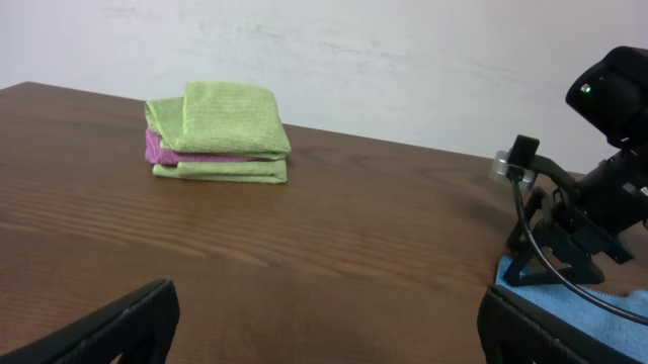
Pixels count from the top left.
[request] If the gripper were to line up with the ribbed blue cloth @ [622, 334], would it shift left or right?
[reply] The ribbed blue cloth? right.
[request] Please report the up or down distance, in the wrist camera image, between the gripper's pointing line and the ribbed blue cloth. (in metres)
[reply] I'd say 0.200 meters down.
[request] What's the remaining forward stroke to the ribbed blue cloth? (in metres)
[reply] The ribbed blue cloth: 0.150 meters.
